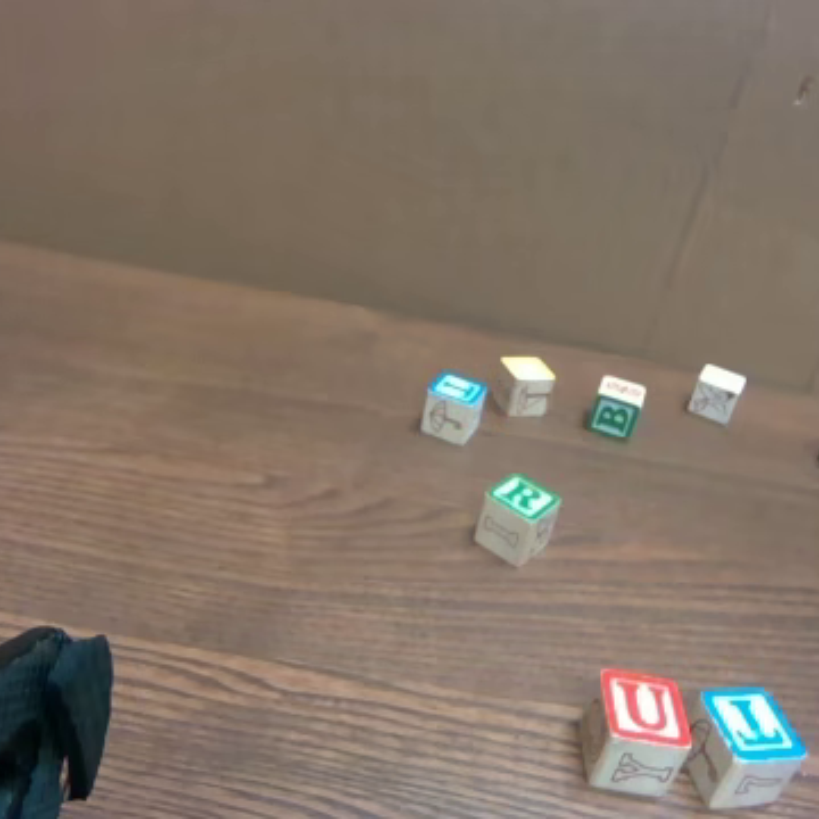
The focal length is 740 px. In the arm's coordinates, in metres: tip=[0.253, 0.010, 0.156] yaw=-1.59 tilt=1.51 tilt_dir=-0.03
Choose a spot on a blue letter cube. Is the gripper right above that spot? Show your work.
Blue letter cube: at (749, 729)
Spot straight below the gripper: below the image
Error right in the image ≈ 0.143 m
Error up in the image ≈ 0.113 m
Image right, in the arm's axes = (cos(yaw), sin(yaw)) = (cos(-1.59), sin(-1.59)) = (-0.019, -1.000)
Image up, in the arm's axes = (-sin(yaw), cos(yaw)) = (1.000, -0.019)
Move = error right · image right + error up · image up = 0.143 · (-0.019, -1.000) + 0.113 · (1.000, -0.019) = (0.110, -0.145) m
New position = tip + move = (0.253, 0.010) + (0.110, -0.145) = (0.363, -0.135) m
Length of the move = √(0.110² + (-0.145)²) = 0.182 m
Lined up (within 0.02 m)? 0.182 ≥ 0.02, so no
